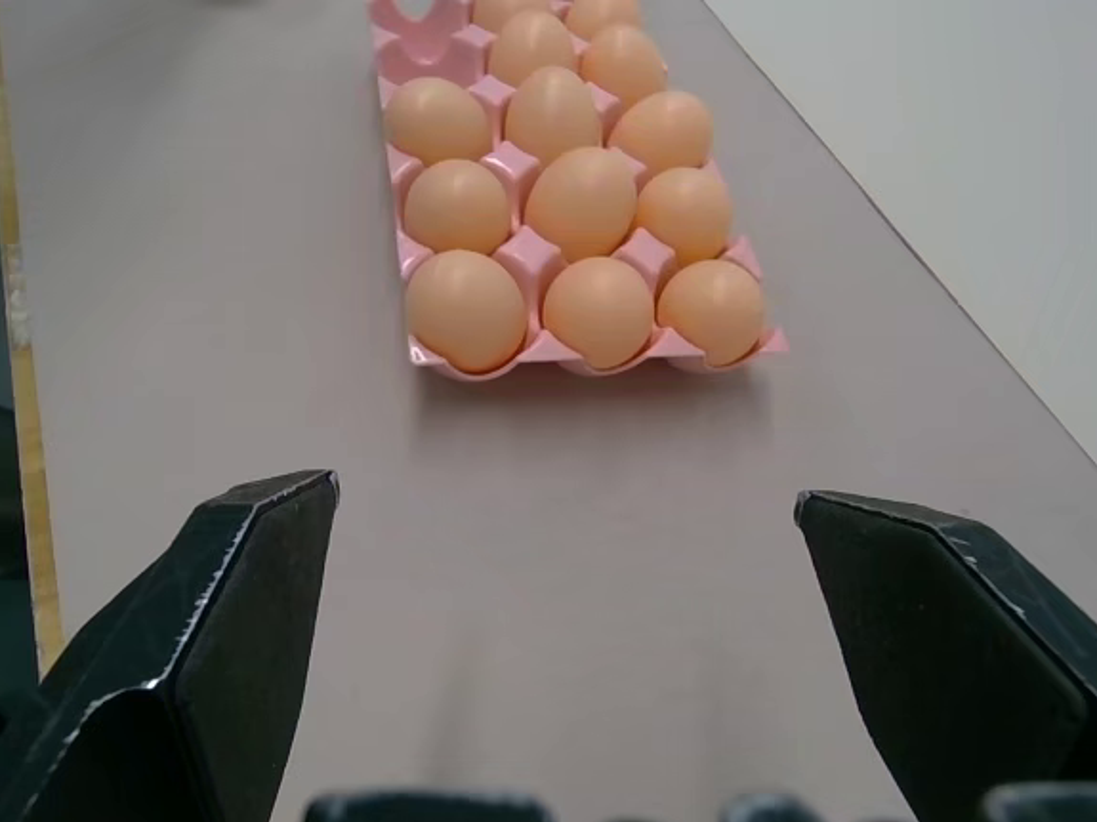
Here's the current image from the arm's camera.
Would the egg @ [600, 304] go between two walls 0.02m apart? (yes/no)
no

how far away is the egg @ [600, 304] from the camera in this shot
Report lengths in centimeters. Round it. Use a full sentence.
Measured from the camera, the egg @ [600, 304] is 25cm away.

